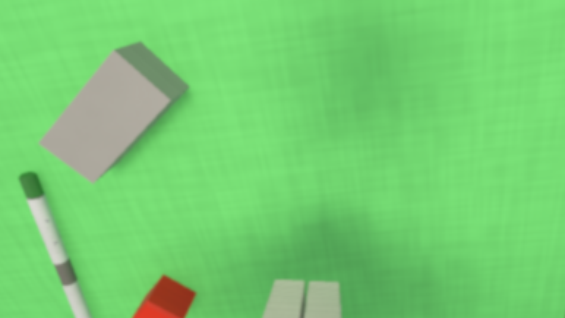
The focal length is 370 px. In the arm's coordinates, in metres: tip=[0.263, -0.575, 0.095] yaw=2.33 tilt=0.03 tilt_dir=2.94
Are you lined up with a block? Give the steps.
Block: pixel (113, 110)
Going straight down, the gripper lands at: (320, 174)
Gap right in the picture: about -0.085 m
Gap up in the picture: about 0.038 m
Picture right, in the arm's axes = (cos(yaw), sin(yaw)) = (cos(2.33), sin(2.33)) = (-0.688, 0.725)
Picture up, in the arm's axes = (-sin(yaw), cos(yaw)) = (-0.725, -0.688)
Move = gap right * picture right + gap up * picture up = -0.085 * (-0.688, 0.725) + 0.038 * (-0.725, -0.688) = (0.031, -0.088) m
Goal = tip + move = (0.263, -0.575) + (0.031, -0.088) = (0.294, -0.663) m
Length of the move = sqrt(0.031^2 + (-0.088)^2) = 0.093 m
Lined up (within 0.02 m)? 0.093 >= 0.02, so no
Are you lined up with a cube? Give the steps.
Cube: pixel (163, 308)
Going straight down, the gripper lands at: (320, 174)
Gap right in the picture: about -0.086 m
Gap up in the picture: about -0.076 m
Picture right, in the arm's axes = (cos(yaw), sin(yaw)) = (cos(2.33), sin(2.33)) = (-0.688, 0.725)
Picture up, in the arm's axes = (-sin(yaw), cos(yaw)) = (-0.725, -0.688)
Move = gap right * picture right + gap up * picture up = -0.086 * (-0.688, 0.725) + (-0.076) * (-0.725, -0.688) = (0.114, -0.010) m
Goal = tip + move = (0.263, -0.575) + (0.114, -0.010) = (0.377, -0.585) m
Length of the move = sqrt(0.114^2 + (-0.010)^2) = 0.114 m
Lined up (within 0.02 m)? 0.114 >= 0.02, so no
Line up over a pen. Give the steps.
Pen: pixel (57, 252)
Going straight down, the gripper lands at: (320, 174)
Gap right in the picture: about -0.146 m
Gap up in the picture: about -0.051 m
Picture right, in the arm's axes = (cos(yaw), sin(yaw)) = (cos(2.33), sin(2.33)) = (-0.688, 0.725)
Picture up, in the arm's axes = (-sin(yaw), cos(yaw)) = (-0.725, -0.688)
Move = gap right * picture right + gap up * picture up = -0.146 * (-0.688, 0.725) + (-0.051) * (-0.725, -0.688) = (0.137, -0.071) m
Goal = tip + move = (0.263, -0.575) + (0.137, -0.071) = (0.400, -0.646) m
Length of the move = sqrt(0.137^2 + (-0.071)^2) = 0.154 m
Lined up to begin with (within 0.02 m)? 0.154 >= 0.02, so no
